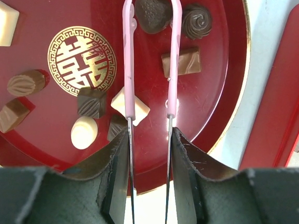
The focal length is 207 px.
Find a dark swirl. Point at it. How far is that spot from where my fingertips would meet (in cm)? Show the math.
Where the fingertips would meet: pixel (150, 131), depth ≈ 14.9 cm
Dark swirl: pixel (197, 21), depth ≈ 16.7 cm
Ahead = object depth − fingertip depth = 16.7 − 14.9 = 1.8 cm
Right of the fingertips ≈ 3.8 cm
Down from the fingertips ≈ -8.7 cm
Straight-line distance = √(ahead² + right² + down²) = √(1.8² + 3.8² + (-8.7)²) = 9.7 cm
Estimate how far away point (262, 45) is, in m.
0.187
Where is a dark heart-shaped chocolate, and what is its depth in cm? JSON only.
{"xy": [152, 12], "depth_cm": 16.6}
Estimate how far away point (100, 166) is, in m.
0.080
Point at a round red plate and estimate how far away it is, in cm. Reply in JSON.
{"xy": [214, 84], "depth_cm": 19.9}
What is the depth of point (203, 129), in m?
0.213
